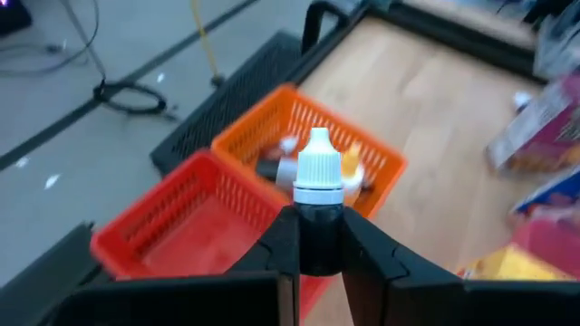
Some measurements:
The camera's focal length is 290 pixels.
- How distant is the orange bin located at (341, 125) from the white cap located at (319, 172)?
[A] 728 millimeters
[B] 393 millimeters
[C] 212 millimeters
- C
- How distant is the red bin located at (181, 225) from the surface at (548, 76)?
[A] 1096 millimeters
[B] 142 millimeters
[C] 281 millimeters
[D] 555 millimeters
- D
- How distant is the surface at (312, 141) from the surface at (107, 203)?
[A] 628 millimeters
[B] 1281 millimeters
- B
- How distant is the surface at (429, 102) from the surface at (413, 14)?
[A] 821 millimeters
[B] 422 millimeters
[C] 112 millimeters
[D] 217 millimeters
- D
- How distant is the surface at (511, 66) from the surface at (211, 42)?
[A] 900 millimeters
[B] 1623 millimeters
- B
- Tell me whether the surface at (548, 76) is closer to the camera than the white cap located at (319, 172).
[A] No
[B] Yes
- A
